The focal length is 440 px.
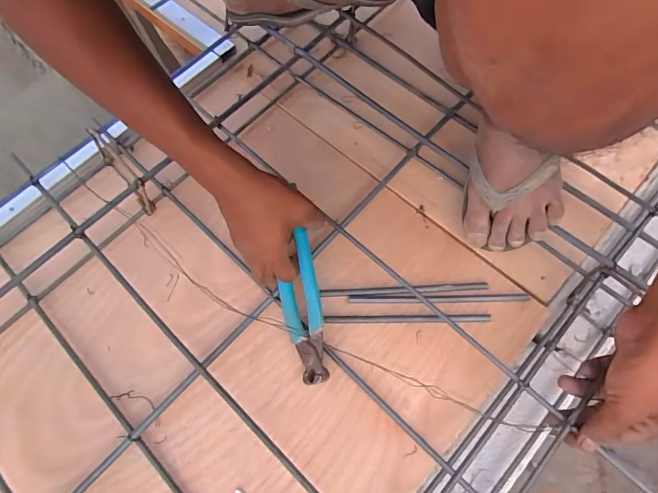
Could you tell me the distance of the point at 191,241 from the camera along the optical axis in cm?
55.8

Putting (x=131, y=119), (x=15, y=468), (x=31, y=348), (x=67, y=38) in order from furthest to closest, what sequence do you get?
(x=31, y=348)
(x=15, y=468)
(x=131, y=119)
(x=67, y=38)

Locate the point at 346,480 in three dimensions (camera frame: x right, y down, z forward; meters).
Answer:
(0.018, 0.233, 0.448)

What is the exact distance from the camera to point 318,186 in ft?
1.928

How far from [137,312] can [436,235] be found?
1.209ft

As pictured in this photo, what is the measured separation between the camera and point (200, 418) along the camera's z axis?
19.10 inches

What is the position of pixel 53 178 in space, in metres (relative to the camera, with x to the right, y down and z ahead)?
(-0.347, -0.087, 0.564)

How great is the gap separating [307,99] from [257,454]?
459mm

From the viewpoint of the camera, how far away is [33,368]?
0.528 meters

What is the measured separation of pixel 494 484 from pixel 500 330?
167mm

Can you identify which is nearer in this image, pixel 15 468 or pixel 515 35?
pixel 515 35

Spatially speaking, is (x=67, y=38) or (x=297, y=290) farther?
(x=297, y=290)

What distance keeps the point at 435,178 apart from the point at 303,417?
33.0 centimetres

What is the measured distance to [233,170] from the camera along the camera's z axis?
40.3 cm

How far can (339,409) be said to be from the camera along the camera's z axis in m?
0.473

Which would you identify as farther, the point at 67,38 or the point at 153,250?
the point at 153,250

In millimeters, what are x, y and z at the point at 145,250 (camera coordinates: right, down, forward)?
(-231, 4, 563)

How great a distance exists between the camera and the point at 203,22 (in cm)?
71.1

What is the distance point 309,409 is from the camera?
47.6 cm

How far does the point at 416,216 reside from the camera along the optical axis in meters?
0.549

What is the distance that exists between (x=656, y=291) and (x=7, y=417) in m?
0.651

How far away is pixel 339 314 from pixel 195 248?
0.656ft

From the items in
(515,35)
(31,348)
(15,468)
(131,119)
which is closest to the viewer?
(515,35)
